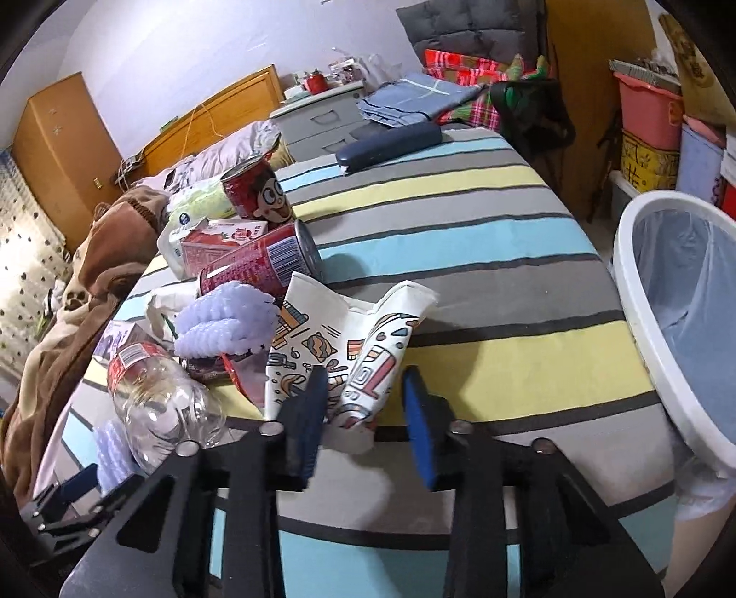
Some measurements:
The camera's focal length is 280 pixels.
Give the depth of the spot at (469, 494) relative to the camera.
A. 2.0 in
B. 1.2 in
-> A
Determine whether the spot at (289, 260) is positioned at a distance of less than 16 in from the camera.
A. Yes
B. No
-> A
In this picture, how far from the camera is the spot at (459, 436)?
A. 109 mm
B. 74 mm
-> B
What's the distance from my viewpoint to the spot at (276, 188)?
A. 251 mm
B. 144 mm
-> A
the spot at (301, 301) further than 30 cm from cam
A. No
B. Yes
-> A
